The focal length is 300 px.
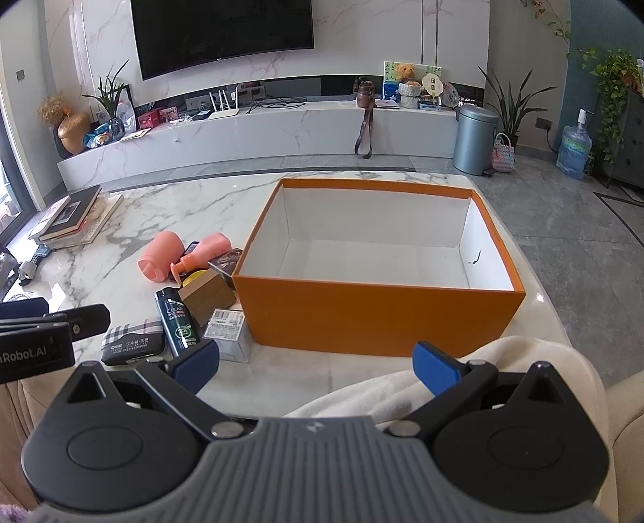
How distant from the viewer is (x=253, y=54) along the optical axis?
5.113 ft

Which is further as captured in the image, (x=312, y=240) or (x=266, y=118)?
(x=266, y=118)

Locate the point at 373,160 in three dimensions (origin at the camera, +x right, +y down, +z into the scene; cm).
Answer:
(33.5, -67.7, 172.3)

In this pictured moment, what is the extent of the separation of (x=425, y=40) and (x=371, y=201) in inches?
70.66

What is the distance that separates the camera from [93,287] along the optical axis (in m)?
0.450

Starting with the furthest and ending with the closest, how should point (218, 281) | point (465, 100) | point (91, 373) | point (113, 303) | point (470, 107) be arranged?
point (465, 100) → point (470, 107) → point (113, 303) → point (218, 281) → point (91, 373)

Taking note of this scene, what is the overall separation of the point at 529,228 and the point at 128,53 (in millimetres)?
2788

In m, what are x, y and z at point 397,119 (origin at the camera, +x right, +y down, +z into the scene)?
(0.480, -0.926, 1.614)

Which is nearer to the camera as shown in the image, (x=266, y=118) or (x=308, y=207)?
(x=308, y=207)

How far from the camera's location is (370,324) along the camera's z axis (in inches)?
11.89

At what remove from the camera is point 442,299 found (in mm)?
264

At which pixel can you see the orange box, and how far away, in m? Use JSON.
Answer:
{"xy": [374, 314], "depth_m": 0.290}

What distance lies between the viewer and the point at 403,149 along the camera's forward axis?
1741 mm

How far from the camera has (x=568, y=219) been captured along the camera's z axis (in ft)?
4.048

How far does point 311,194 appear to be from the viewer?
444 mm

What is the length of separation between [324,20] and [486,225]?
183.3cm

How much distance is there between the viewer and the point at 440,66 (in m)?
1.523

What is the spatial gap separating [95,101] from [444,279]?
272.6cm
